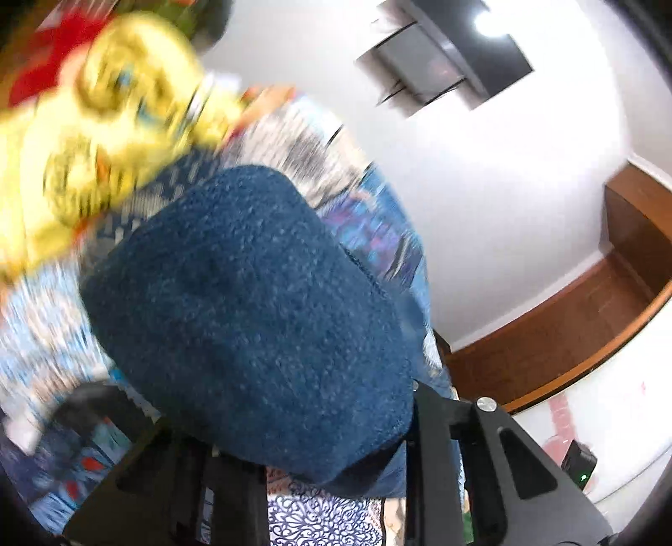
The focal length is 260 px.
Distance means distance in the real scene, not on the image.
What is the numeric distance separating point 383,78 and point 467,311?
1834 mm

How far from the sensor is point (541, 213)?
133.3cm

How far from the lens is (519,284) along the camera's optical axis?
173.5cm

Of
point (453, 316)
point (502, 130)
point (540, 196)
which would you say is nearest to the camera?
point (502, 130)

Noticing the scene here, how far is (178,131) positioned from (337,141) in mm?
386

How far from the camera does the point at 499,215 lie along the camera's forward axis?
1.397 meters

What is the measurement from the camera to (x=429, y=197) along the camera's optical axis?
4.571ft

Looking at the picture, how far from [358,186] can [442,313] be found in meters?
1.745

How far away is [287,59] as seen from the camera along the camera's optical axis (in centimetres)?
95.5

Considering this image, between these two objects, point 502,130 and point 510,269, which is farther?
point 510,269

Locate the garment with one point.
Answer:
(252, 319)

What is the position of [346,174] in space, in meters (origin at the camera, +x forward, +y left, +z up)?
(0.534, -0.023, 0.210)

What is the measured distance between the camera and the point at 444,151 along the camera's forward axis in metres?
1.212

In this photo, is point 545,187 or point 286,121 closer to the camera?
point 286,121

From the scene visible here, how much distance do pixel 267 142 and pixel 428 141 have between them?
3.674 ft

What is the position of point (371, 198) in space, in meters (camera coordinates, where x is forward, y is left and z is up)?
(0.587, -0.082, 0.172)

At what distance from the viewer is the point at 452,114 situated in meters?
1.069

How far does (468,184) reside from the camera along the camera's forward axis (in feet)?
4.293
